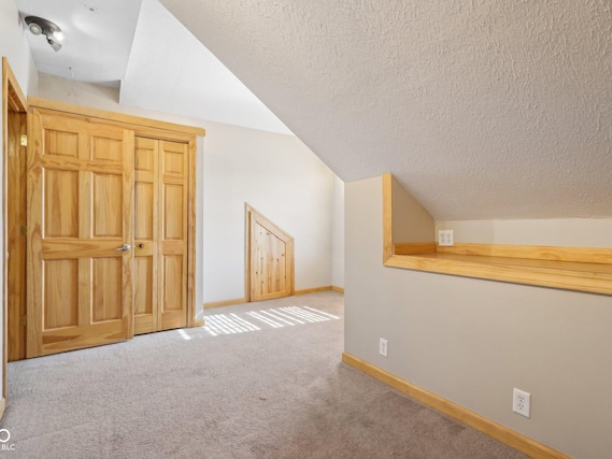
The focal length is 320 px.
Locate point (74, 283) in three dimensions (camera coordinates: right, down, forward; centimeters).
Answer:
(-202, 47, 282)

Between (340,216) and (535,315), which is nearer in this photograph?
(535,315)

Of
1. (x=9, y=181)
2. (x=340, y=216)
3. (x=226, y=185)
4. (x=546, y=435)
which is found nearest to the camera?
(x=546, y=435)

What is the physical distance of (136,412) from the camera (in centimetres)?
185

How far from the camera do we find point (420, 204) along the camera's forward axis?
235cm

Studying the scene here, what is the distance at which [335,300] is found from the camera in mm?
4866

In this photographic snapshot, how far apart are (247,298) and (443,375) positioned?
3.31m

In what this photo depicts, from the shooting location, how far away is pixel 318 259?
5.60 meters

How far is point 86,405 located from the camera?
1925mm

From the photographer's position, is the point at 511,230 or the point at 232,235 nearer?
the point at 511,230

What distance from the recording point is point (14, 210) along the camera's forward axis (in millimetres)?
2605

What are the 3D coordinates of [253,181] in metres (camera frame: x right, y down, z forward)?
(-0.79, -0.73, 4.83)

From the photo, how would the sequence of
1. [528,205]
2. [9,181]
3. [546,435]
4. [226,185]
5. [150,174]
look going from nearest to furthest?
[546,435] → [528,205] → [9,181] → [150,174] → [226,185]

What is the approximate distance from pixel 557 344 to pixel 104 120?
3631 millimetres

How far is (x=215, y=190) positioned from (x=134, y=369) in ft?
8.52

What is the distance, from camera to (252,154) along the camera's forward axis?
483 centimetres

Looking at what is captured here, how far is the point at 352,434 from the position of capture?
5.33 ft

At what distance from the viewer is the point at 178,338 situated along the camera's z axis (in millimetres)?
3137

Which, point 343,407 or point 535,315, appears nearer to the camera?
point 535,315

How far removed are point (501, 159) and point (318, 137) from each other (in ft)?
3.70

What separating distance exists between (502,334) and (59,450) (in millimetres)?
2217

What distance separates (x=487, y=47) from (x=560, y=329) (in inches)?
47.8

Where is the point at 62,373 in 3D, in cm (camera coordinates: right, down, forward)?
(-178, 106, 236)
